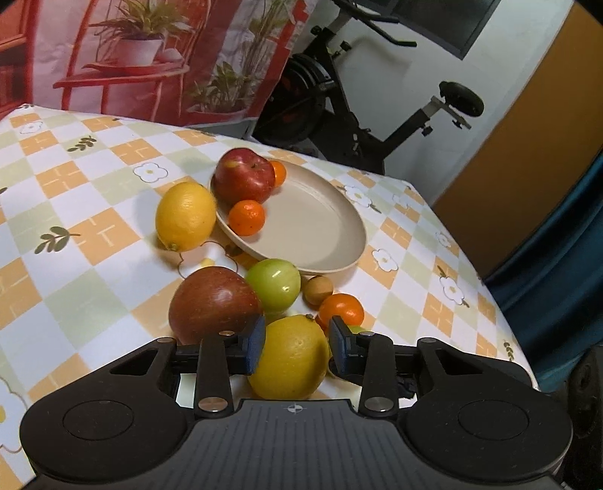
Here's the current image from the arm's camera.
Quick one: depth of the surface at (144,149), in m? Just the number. 0.320
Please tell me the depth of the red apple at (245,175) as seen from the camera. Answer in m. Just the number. 0.270
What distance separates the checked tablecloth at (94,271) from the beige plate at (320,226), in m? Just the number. 0.261
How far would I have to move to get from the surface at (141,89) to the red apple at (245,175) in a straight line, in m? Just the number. 0.701
